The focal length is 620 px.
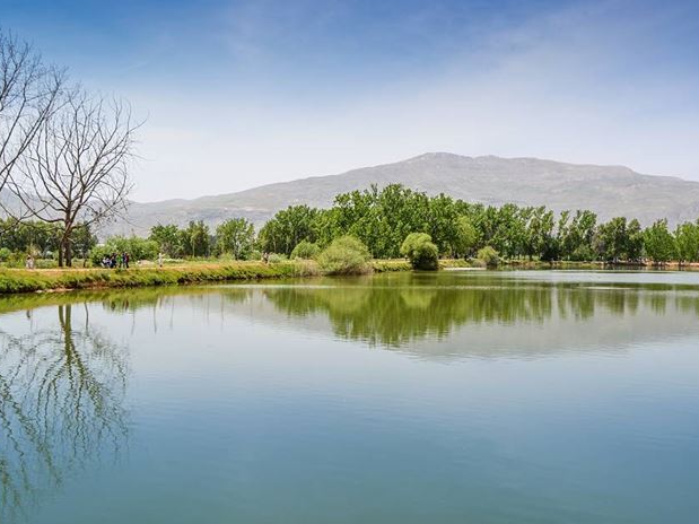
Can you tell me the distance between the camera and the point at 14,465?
9417 millimetres

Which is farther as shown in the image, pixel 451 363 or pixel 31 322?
pixel 31 322

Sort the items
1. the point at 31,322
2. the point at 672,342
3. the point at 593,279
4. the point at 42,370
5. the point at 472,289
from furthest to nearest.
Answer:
1. the point at 593,279
2. the point at 472,289
3. the point at 31,322
4. the point at 672,342
5. the point at 42,370

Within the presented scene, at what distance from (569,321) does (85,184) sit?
4077cm

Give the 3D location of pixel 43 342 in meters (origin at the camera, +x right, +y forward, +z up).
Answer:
(-10.49, 21.50, -2.78)

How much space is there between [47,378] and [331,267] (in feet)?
197

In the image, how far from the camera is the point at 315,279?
68157 millimetres

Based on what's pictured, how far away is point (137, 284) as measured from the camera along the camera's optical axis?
52448 millimetres

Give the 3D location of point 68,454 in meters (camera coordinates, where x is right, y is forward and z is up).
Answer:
(-4.48, 9.97, -3.07)

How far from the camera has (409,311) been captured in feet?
106

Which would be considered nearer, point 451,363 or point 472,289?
point 451,363

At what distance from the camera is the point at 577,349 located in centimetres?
2049

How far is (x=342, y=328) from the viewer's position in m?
25.6

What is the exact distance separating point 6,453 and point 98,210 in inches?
1789

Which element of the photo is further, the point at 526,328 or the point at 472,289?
the point at 472,289

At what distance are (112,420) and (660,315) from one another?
27.5 metres

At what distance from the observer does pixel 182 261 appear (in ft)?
247

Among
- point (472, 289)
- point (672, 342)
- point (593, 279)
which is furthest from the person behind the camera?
point (593, 279)

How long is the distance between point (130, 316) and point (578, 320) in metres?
21.2

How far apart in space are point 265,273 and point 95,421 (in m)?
55.1

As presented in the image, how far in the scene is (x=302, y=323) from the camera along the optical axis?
89.3 ft

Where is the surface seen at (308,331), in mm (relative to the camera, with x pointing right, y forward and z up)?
(-1608, 24671, -2767)

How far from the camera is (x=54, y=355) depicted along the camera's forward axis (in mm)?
19074
